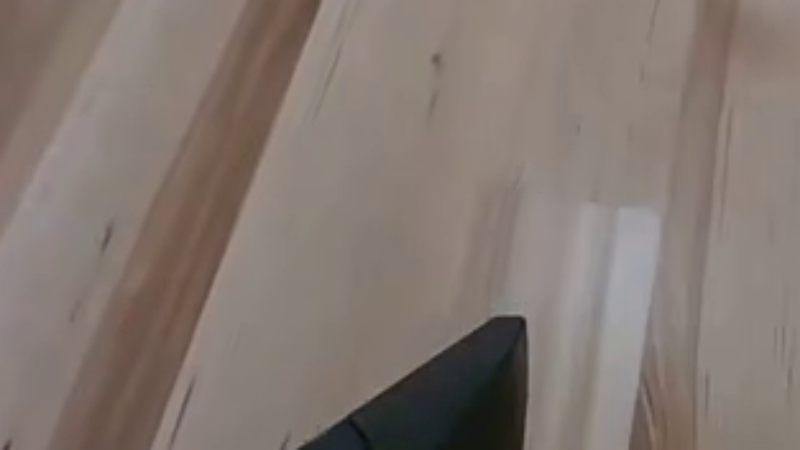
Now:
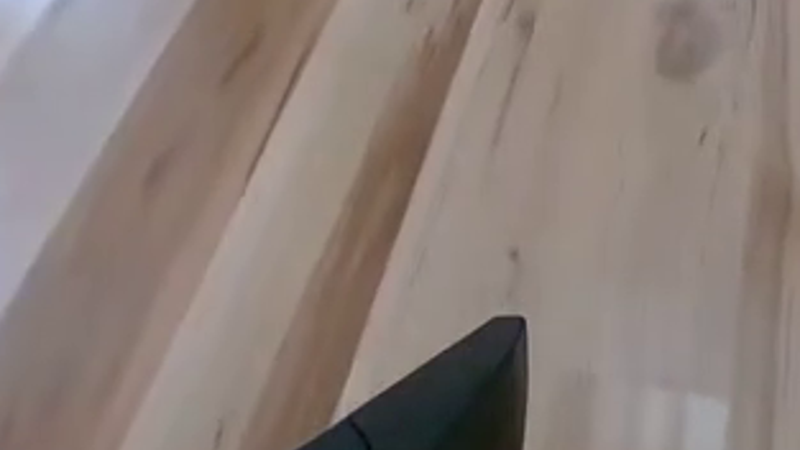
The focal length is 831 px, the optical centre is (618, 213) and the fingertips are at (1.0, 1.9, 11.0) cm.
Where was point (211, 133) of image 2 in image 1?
out of view
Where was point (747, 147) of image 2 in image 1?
out of view
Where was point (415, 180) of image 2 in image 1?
out of view
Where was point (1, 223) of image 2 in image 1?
out of view
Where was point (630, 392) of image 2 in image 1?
[556, 209]
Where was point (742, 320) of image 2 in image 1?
[679, 139]
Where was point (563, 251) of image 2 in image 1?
[491, 61]
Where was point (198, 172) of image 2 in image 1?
out of view
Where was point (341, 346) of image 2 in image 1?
[245, 148]
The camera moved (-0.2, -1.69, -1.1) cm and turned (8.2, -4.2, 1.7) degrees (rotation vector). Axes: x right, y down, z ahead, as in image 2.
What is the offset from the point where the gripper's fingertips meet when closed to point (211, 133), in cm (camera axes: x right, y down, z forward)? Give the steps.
Match in image 1: out of view, so can't triangulate
Estimated depth: about 22.8 cm
Right of the camera = (x - centre x) * depth / focal length = (211 - 618) * 22.8 / 831 = -11.2 cm
Down from the camera = (y - centre y) * depth / focal length = (133 - 213) * 22.8 / 831 = -2.2 cm
From the fingertips = (right, down, depth) - fingertips = (-11.2, -2.2, 22.8) - (1.0, 1.9, 11.0) = (-12.2, -4.1, 11.8) cm
Between the fingers? no
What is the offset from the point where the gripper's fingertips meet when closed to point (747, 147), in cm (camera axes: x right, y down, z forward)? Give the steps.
Match in image 1: out of view, so can't triangulate
Estimated depth: about 22.9 cm
Right of the camera = (x - centre x) * depth / focal length = (747 - 618) * 22.9 / 831 = 3.6 cm
Down from the camera = (y - centre y) * depth / focal length = (147 - 213) * 22.9 / 831 = -1.8 cm
From the fingertips = (right, down, depth) - fingertips = (3.6, -1.8, 22.9) - (1.0, 1.9, 11.0) = (2.6, -3.7, 11.9) cm
Between the fingers? no
